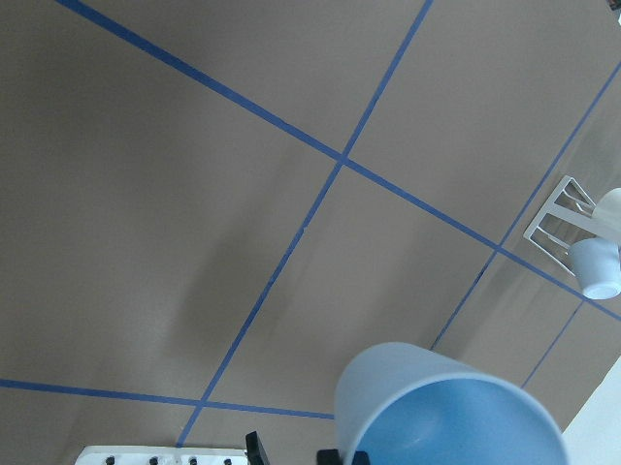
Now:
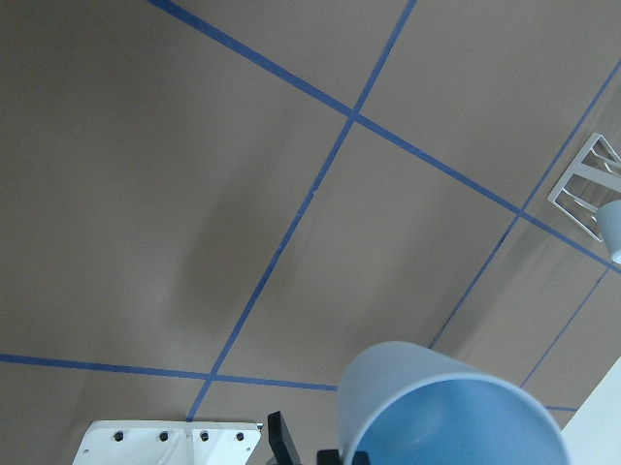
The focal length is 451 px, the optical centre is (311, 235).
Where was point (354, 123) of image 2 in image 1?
[343, 166]
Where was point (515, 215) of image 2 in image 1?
[493, 250]
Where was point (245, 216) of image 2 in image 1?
[240, 250]
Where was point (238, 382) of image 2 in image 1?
[227, 408]
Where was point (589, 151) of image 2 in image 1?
[561, 192]
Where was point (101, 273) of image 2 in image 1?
[102, 303]
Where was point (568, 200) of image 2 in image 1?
[542, 237]
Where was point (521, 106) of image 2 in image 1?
[497, 151]
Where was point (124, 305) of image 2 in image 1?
[122, 333]
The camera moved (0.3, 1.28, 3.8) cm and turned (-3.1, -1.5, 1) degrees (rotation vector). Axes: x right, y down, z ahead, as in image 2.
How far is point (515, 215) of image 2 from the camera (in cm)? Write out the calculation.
In image 1: (493, 250)
Lens distortion: small
With the camera's turn undone = (493, 250) rotated by (3.1, 1.5, -1) degrees = (507, 222)
Parallax in x = 507 - 515 = -8 px, too small to triangulate
Depth by eye ≈ 75.7 cm
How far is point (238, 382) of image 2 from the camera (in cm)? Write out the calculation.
In image 1: (227, 408)
Lens distortion: small
With the camera's turn undone = (227, 408) rotated by (3.1, 1.5, -1) degrees = (243, 381)
Parallax in x = 243 - 238 = 5 px, too small to triangulate
Depth by eye ≈ 64.6 cm
